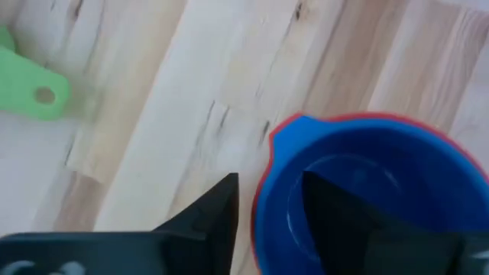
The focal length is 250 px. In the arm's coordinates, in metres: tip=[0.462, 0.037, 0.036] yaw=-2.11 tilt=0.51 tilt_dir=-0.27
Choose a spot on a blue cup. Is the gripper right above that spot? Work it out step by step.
Blue cup: at (386, 156)
Spot straight below the gripper: (269, 183)
Error right in the image ~ 0.053 m
Error up in the image ~ 0.011 m
Image right, in the arm's axes = (cos(yaw), sin(yaw)) = (cos(-2.11), sin(-2.11)) = (-0.513, -0.858)
Image up, in the arm's axes = (-sin(yaw), cos(yaw)) = (0.858, -0.513)
Move = error right * image right + error up * image up = 0.053 * (-0.513, -0.858) + 0.011 * (0.858, -0.513) = (-0.018, -0.051) m
New position = tip + move = (0.462, 0.037) + (-0.018, -0.051) = (0.444, -0.014) m
Length of the move = sqrt((-0.018)**2 + (-0.051)**2) = 0.054 m
Lined up (within 0.02 m)? 0.054 >= 0.02, so no
